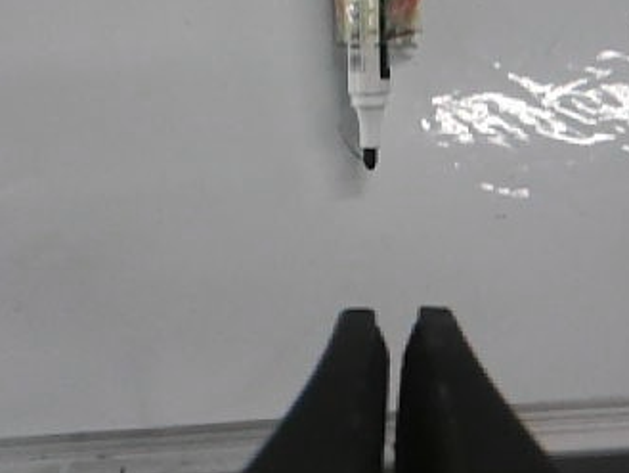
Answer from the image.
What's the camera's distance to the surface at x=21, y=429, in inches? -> approximately 14 in
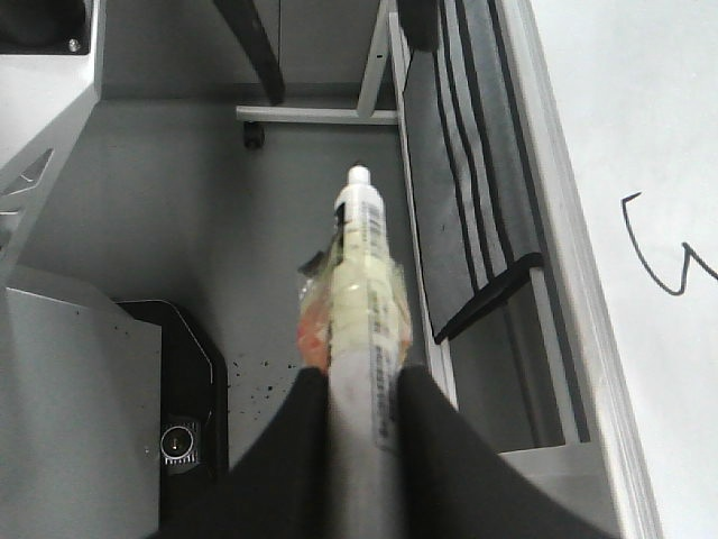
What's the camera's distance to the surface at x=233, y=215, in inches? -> approximately 48 in
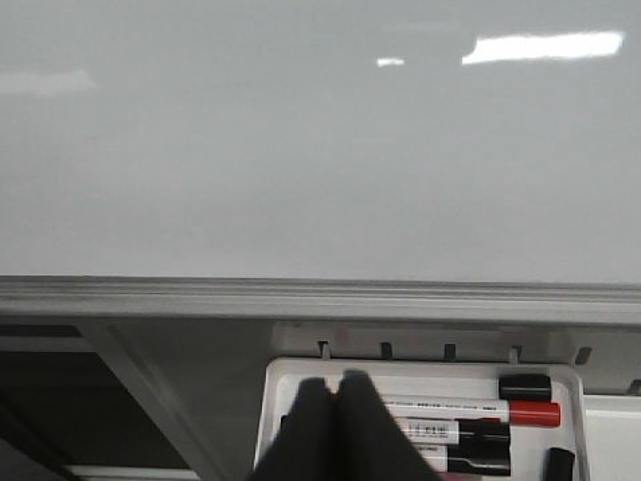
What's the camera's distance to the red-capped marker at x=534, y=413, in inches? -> approximately 16 in
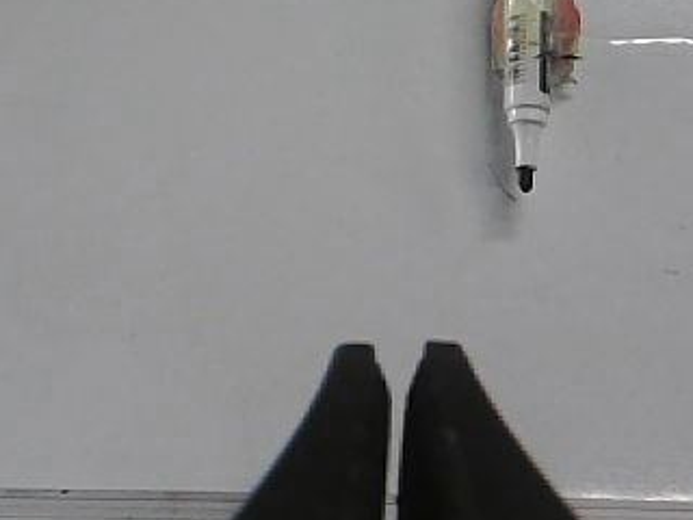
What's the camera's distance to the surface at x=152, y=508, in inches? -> approximately 13 in
